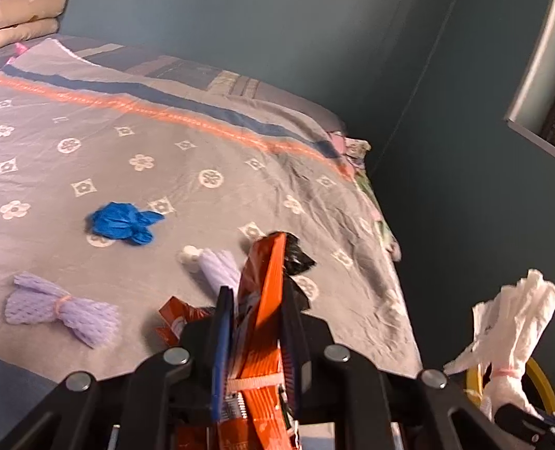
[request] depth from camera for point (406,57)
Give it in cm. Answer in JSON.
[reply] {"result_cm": 141.5}
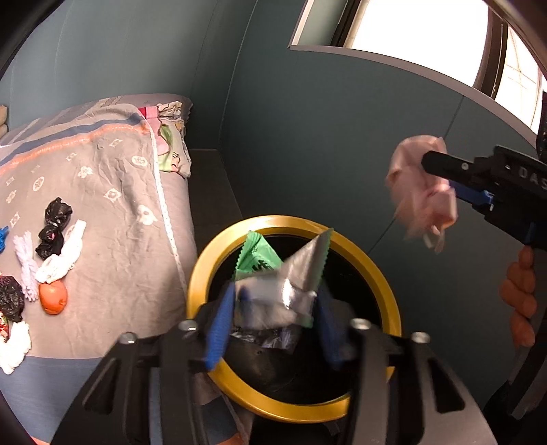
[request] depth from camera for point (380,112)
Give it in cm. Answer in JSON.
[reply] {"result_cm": 33.7}
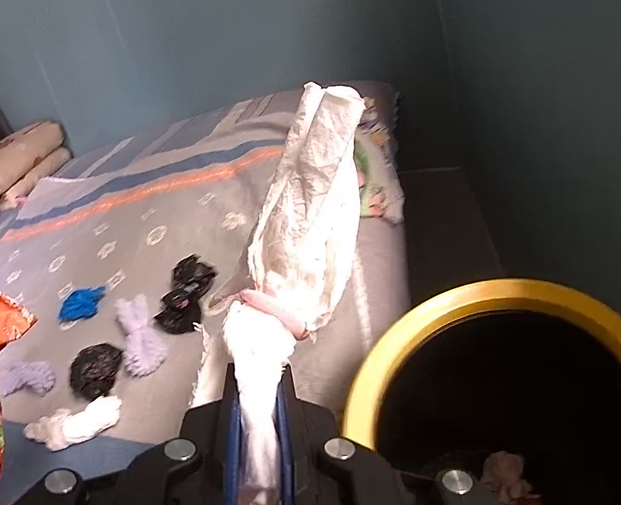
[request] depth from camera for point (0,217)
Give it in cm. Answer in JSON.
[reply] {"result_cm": 138.9}
